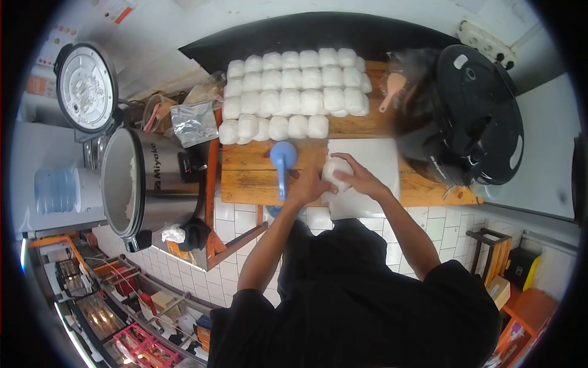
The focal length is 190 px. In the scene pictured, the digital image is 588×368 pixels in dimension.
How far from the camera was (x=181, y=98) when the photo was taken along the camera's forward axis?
2.391 feet

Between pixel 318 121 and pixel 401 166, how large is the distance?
14.00 inches

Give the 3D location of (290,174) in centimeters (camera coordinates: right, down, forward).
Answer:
(-2.8, -2.0, 67.4)

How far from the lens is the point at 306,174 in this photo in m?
0.452

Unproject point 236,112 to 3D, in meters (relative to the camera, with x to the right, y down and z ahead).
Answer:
(-0.235, -0.256, 0.651)

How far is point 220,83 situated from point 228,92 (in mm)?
135

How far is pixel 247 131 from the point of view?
2.104 ft

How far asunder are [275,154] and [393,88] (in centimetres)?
53.2

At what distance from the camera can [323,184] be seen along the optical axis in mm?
463

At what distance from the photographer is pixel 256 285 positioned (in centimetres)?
36.0

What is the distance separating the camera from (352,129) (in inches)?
25.95

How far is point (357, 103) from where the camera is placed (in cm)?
59.5

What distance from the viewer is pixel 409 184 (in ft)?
2.081

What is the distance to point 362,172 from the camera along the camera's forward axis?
0.452 meters

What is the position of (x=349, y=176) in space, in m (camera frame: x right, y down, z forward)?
(0.123, -0.009, 0.451)
